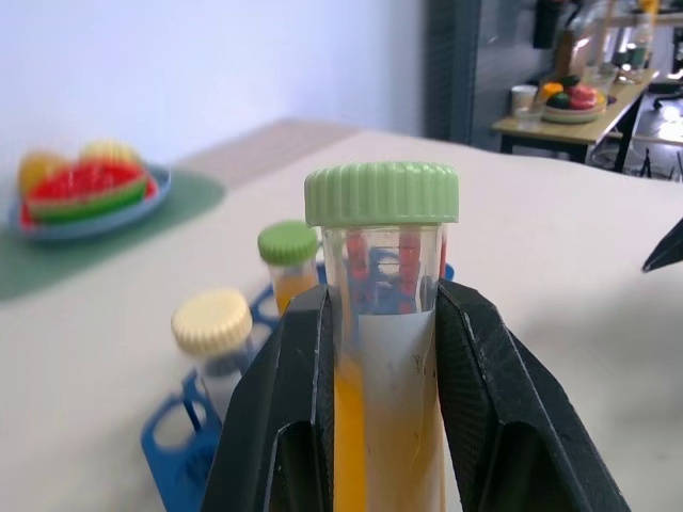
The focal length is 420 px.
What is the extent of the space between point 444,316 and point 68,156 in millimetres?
681

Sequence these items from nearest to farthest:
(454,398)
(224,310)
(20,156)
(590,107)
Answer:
(454,398) < (224,310) < (20,156) < (590,107)

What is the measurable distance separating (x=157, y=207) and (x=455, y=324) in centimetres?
56.2

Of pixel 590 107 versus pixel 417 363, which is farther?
pixel 590 107

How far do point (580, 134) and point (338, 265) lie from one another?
1.25 metres

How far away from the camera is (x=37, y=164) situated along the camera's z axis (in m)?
0.54

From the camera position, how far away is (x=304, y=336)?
7.6 cm

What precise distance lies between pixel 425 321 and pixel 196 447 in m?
0.18

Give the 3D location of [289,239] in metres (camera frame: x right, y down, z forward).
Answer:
(-0.030, -0.011, 0.241)

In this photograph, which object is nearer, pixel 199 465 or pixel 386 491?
pixel 386 491

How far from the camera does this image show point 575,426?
0.194ft

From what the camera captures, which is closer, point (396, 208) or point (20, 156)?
point (396, 208)

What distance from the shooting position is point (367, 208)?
8.0 centimetres

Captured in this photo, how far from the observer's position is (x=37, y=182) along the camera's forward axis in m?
0.52

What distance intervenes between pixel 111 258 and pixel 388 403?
46.2cm

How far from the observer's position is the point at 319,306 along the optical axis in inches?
3.38

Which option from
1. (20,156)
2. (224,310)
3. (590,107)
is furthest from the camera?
(590,107)

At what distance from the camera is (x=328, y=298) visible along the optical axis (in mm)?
93

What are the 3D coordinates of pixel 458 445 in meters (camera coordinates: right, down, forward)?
(0.021, 0.034, 0.075)

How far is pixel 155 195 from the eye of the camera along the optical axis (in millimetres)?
536

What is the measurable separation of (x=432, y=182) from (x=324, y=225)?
2.3 centimetres

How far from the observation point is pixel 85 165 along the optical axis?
53.3 centimetres

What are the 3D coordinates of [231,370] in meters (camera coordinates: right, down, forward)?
(-0.053, 0.054, 0.201)
